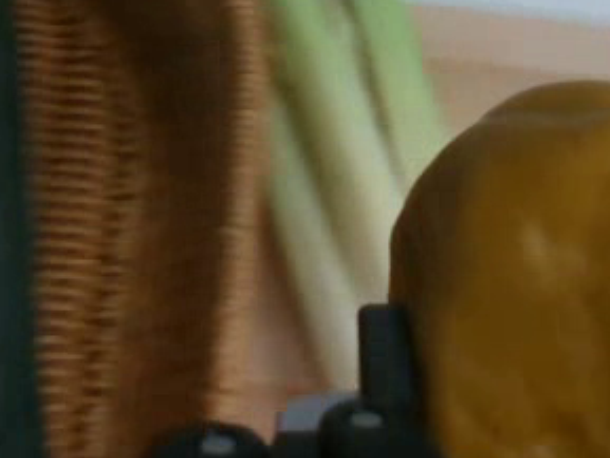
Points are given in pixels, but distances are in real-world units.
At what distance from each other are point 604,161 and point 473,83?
284 millimetres

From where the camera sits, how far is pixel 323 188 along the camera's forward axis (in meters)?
0.390

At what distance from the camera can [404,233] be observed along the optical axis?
0.566ft

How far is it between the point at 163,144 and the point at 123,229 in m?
0.031

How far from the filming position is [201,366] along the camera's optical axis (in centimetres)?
36.1

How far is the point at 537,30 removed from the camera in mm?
436

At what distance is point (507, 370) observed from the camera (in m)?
0.152

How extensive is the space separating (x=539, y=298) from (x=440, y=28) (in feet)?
0.976

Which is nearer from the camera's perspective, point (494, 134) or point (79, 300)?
point (494, 134)

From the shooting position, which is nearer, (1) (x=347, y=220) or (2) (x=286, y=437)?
(2) (x=286, y=437)

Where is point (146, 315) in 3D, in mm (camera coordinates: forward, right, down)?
(407, -50, 27)

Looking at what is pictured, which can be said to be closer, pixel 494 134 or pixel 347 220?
pixel 494 134

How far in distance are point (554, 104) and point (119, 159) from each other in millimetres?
277

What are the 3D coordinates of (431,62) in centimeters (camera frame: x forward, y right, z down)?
(43.4, 4.3, -5.7)

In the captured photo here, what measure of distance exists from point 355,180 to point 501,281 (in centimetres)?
23.3

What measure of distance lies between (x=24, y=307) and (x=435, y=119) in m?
0.138

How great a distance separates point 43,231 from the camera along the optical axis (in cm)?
41.5

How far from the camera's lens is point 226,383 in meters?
0.340

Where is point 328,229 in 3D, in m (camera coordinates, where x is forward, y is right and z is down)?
(0.387, 0.007, 0.000)

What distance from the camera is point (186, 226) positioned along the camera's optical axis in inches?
15.79

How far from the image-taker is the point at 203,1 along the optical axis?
38.7 centimetres
